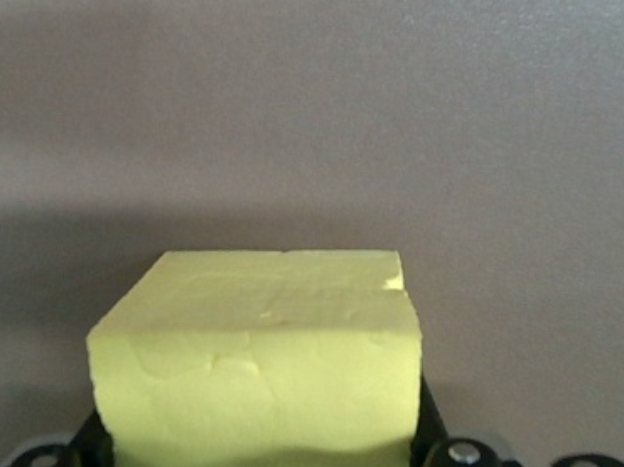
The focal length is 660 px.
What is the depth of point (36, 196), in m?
0.179
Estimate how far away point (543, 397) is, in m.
0.171
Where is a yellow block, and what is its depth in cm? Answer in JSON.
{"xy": [257, 375], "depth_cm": 11.7}
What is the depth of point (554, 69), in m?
0.164
